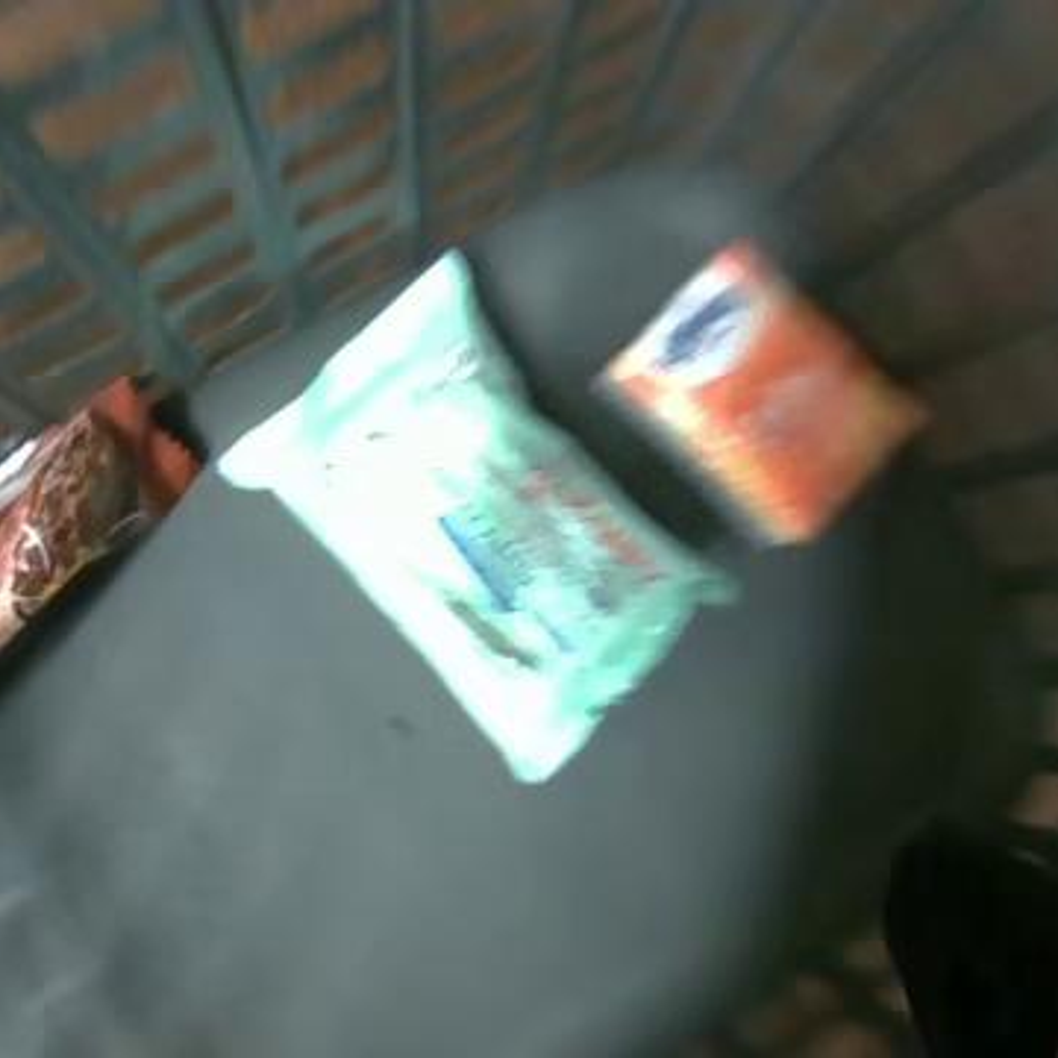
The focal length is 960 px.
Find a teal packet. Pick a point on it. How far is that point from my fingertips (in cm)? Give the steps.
Where the fingertips would meet: at (417, 868), depth ≈ 9.5 cm
Teal packet: at (533, 586), depth ≈ 25.3 cm
Ahead = object depth - fingertip depth = 25.3 - 9.5 = 15.8 cm
Right of the fingertips ≈ 2.9 cm
Down from the fingertips ≈ -1.9 cm
Straight-line distance = sqrt(ahead^2 + right^2 + down^2) = sqrt(15.8^2 + 2.9^2 + (-1.9)^2) = 16.2 cm
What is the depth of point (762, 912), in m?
0.28
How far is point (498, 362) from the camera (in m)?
0.27
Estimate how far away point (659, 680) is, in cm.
28.5
